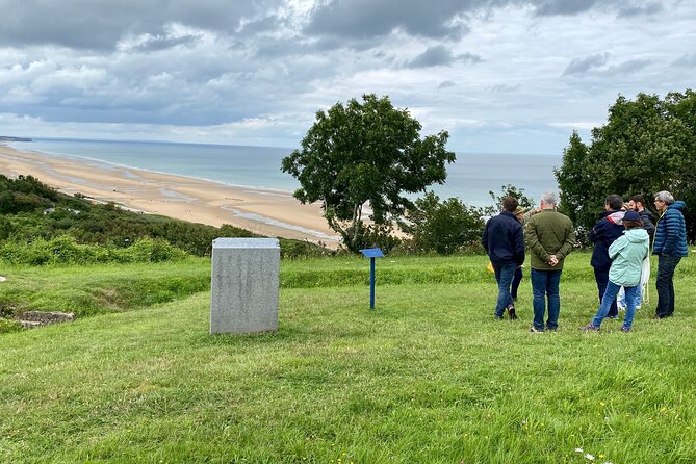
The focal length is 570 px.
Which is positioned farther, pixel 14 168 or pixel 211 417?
pixel 14 168

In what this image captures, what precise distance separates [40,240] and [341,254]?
35.6ft

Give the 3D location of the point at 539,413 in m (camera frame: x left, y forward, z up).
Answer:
(-1.43, 4.21, -1.35)

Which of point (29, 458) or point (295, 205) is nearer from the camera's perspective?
point (29, 458)

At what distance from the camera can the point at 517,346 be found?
246 inches

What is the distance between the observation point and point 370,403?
14.9ft

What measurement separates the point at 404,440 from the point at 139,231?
28.9m

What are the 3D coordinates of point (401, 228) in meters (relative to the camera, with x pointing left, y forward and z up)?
(-2.49, 26.53, 0.17)

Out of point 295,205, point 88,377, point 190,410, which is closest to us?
point 190,410

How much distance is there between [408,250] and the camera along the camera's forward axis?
2464cm

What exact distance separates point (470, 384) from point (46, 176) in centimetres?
7701

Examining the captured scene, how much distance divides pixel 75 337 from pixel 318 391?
5.51m

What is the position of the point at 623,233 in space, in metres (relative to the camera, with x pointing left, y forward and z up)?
(-3.82, 7.83, -0.02)

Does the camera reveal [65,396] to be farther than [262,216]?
No

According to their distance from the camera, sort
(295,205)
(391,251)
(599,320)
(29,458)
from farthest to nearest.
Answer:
1. (295,205)
2. (391,251)
3. (599,320)
4. (29,458)

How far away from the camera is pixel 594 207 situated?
1034 inches

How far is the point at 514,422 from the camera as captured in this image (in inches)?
161

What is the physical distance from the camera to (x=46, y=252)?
1836cm

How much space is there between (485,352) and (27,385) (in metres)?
4.60

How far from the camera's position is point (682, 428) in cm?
397

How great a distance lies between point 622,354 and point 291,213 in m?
45.2

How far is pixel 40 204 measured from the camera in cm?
3956

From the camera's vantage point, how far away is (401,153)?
2477 centimetres
